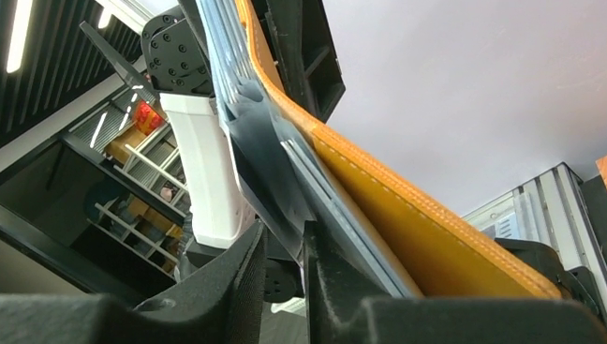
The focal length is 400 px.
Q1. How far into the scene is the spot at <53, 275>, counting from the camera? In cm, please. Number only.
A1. 369.0

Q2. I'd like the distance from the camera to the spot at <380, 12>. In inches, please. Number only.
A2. 22.8

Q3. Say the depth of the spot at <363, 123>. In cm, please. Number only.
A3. 69.8

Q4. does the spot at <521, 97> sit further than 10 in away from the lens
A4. Yes.

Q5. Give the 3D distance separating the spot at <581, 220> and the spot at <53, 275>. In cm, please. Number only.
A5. 423.7

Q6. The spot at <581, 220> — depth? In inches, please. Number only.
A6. 21.3

